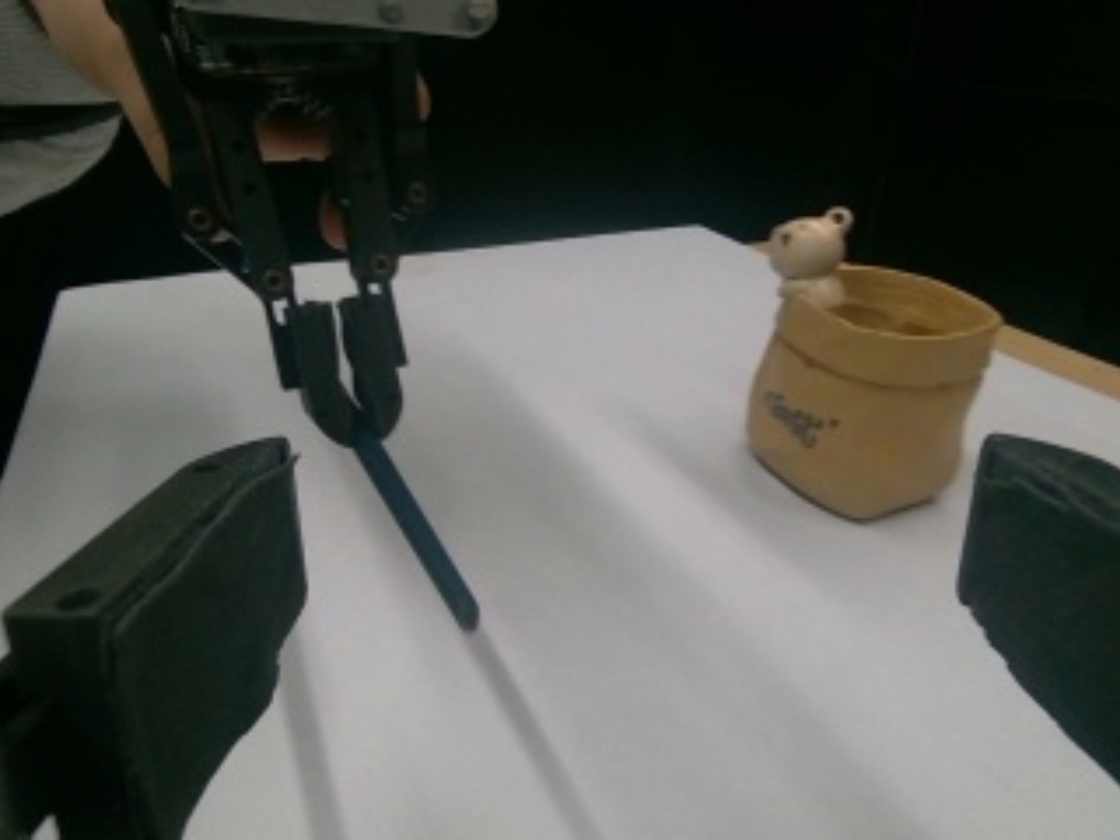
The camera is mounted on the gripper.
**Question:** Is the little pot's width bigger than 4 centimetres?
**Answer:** yes

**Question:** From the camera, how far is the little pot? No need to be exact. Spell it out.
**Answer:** twenty-seven centimetres

